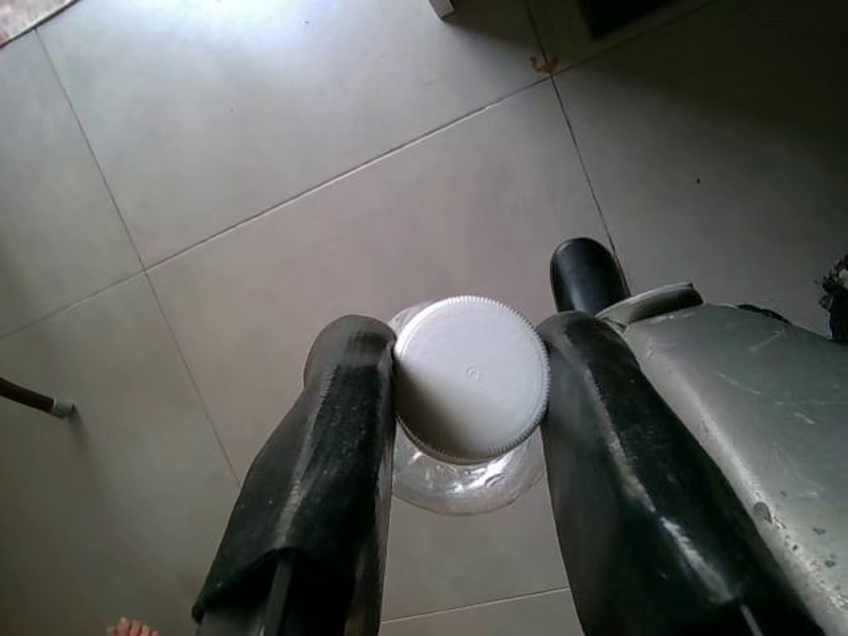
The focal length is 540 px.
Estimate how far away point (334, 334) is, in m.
0.09
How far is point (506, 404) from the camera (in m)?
0.09
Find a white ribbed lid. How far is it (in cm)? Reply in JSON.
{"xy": [472, 378], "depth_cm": 8.7}
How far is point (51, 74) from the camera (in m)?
0.70
